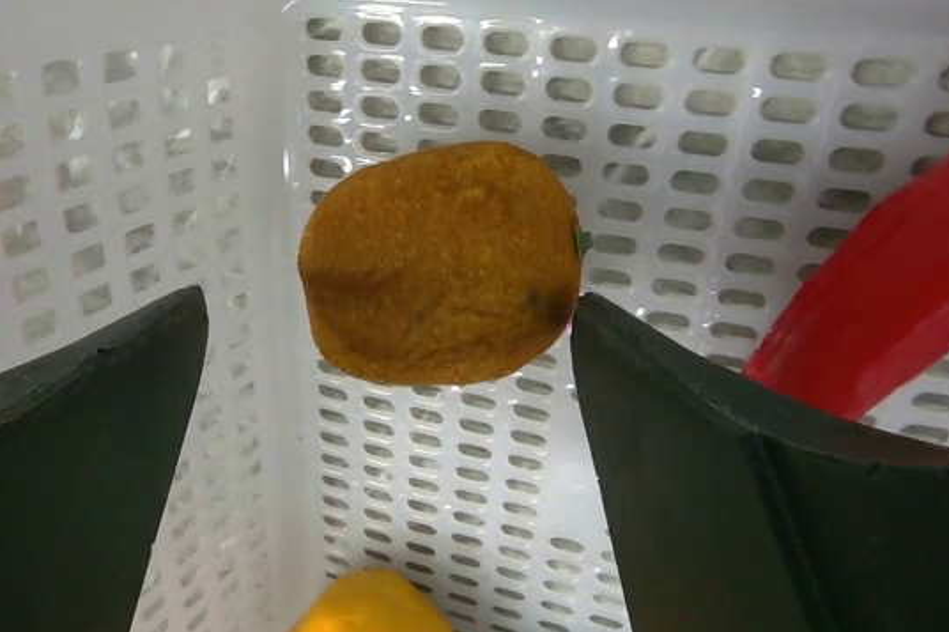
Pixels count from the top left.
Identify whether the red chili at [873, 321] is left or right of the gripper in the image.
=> right
